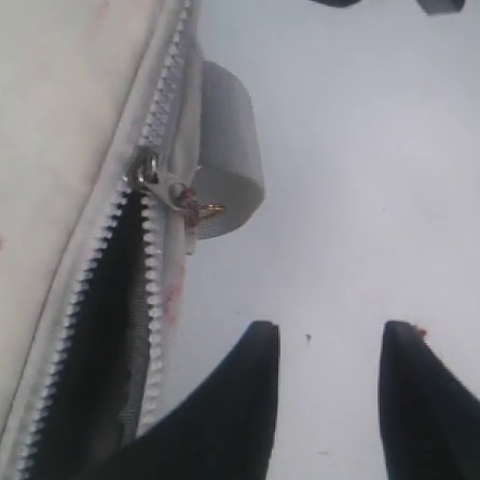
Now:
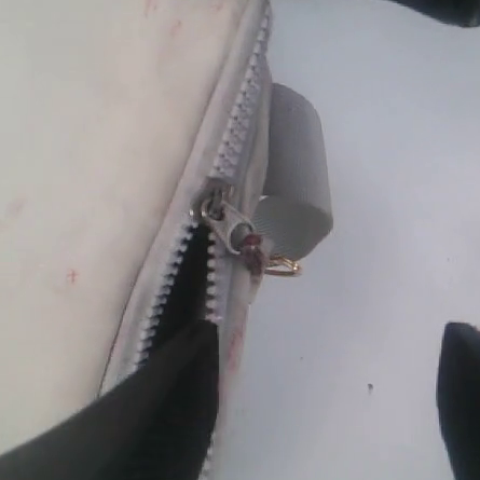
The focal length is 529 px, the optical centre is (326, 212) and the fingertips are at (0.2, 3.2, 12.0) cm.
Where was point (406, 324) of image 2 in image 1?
[342, 274]
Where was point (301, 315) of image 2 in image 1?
[236, 269]
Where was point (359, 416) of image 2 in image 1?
[298, 367]
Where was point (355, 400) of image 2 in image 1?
[293, 351]
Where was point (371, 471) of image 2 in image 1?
[311, 420]
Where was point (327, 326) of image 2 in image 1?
[263, 279]
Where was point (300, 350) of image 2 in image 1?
[236, 303]
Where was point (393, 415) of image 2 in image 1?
[331, 364]
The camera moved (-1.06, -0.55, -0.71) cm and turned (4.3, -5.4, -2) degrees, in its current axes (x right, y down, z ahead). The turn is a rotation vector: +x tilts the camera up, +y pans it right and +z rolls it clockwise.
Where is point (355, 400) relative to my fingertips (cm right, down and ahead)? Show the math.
Match in image 1: (293, 351)
Lens distortion: small
With the camera's turn undone = (293, 351) rotated by (-4.3, 5.4, 2) degrees = (337, 394)
Shift in x = 337 - 355 = -18 px
Pixels from centre = 337 - 326 = 11 px
Depth = (focal length * move right - pixels from centre * move ahead) / shift = (529 * (-1.06) - 11 * (-0.71)) / (-18) = (-560.74 - (-7.81)) / (-18) = -552.93 / (-18) = 30.7 cm
Right of the camera = (x - centre x) * depth / focal length = (355 - 326) * 30.7 / 529 = 1.7 cm
Down from the camera = (y - centre y) * depth / focal length = (400 - 212) * 30.7 / 529 = 10.9 cm
From the fingertips = (right, down, depth) - fingertips = (1.7, 10.9, 30.7) - (0.2, 3.2, 12.0) = (1.5, 7.7, 18.7) cm
Is that point where the fingertips would close? no
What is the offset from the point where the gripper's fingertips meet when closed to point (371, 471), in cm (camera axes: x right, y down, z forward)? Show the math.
Match in image 1: (311, 420)
Lens distortion: small
With the camera's turn undone = (311, 420) rotated by (-4.3, 5.4, 2) degrees = (353, 468)
Shift in x = 353 - 371 = -18 px
Pixels from centre = 353 - 326 = 27 px
Depth = (focal length * move right - pixels from centre * move ahead) / shift = (529 * (-1.06) - 27 * (-0.71)) / (-18) = (-560.74 - (-19.17)) / (-18) = -541.57 / (-18) = 30.1 cm
Right of the camera = (x - centre x) * depth / focal length = (371 - 326) * 30.1 / 529 = 2.6 cm
Down from the camera = (y - centre y) * depth / focal length = (471 - 212) * 30.1 / 529 = 14.7 cm
From the fingertips = (right, down, depth) - fingertips = (2.6, 14.7, 30.1) - (0.2, 3.2, 12.0) = (2.4, 11.5, 18.1) cm
Is that point where the fingertips would close? no
